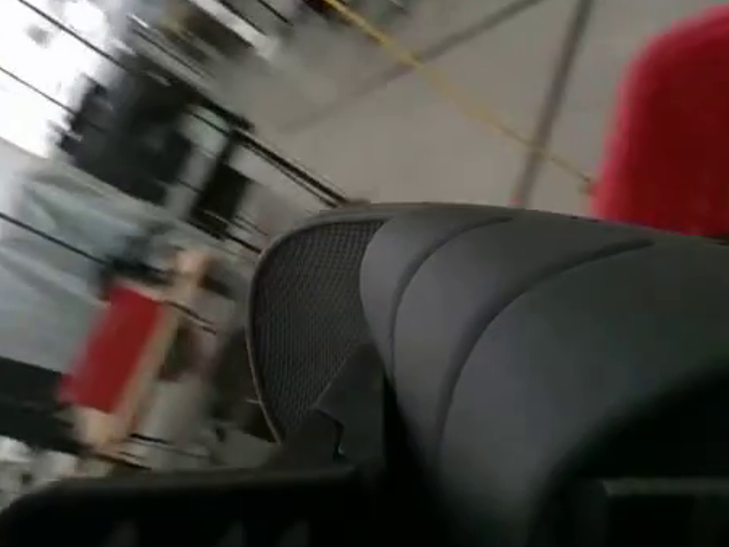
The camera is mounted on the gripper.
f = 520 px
At which pixel can you see a black slide, and how far away, in m? Don't guess: give skip if it isn't shown.

(557, 379), 0.06 metres

